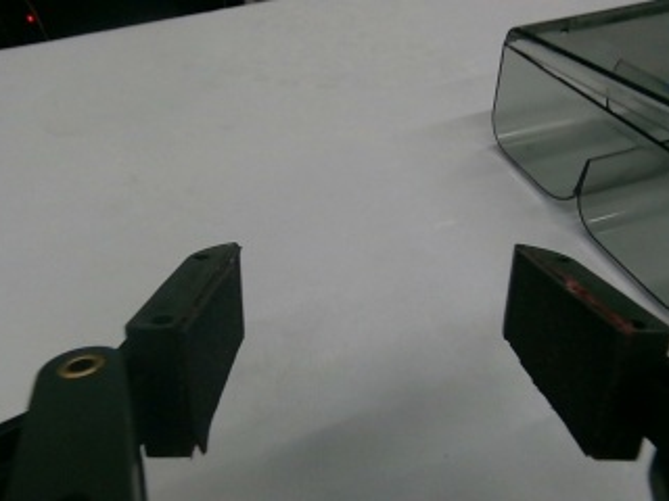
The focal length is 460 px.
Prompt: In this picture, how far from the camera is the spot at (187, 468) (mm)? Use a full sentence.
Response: The distance from the camera to the spot at (187, 468) is 122 millimeters.

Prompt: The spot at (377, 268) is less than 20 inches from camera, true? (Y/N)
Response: Y

